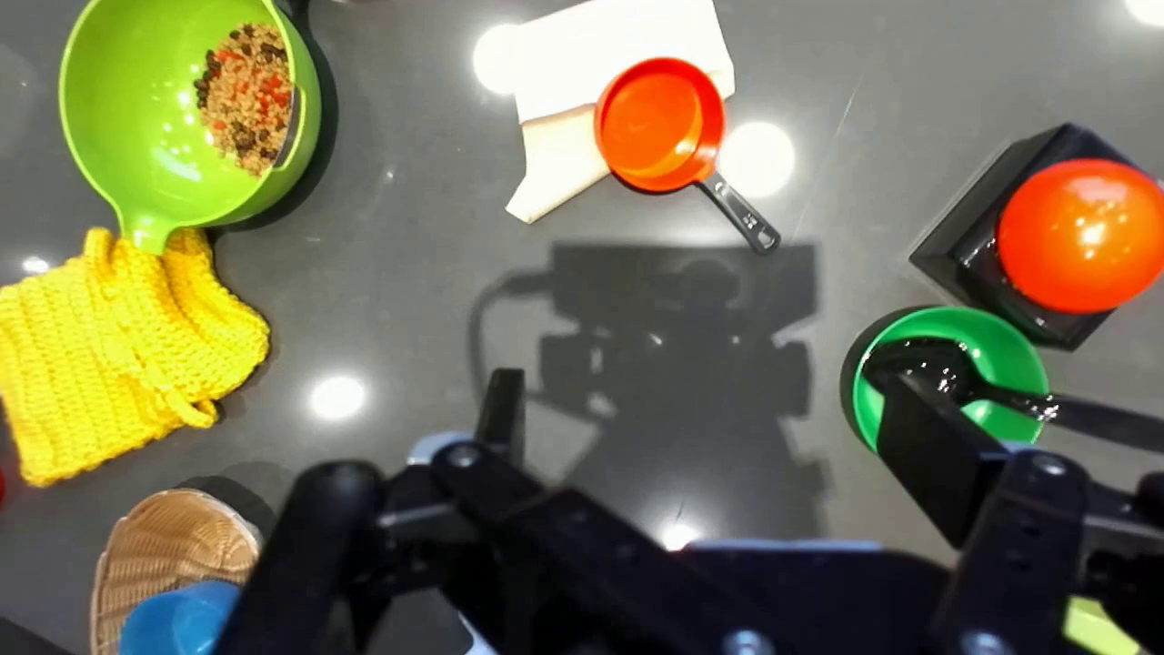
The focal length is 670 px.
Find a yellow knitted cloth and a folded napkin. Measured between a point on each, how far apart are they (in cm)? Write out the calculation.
Yellow knitted cloth: pixel (135, 346), depth: about 54.4 cm
Folded napkin: pixel (560, 164), depth: about 52.5 cm
Difference in the image plane: about 37.5 cm
Depth difference = 54.4 - 52.5 = 1.9 cm
Straight-line distance = sqrt(difference in the image plane^2 + depth difference^2) = sqrt(37.5^2 + 1.9^2) = 37.5 cm
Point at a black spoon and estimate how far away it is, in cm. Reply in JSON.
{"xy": [936, 365], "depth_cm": 47.4}
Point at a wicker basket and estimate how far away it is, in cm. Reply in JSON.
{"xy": [183, 536], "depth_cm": 57.0}
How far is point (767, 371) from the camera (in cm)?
51.6
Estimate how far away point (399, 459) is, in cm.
56.0
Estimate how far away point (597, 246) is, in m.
0.532
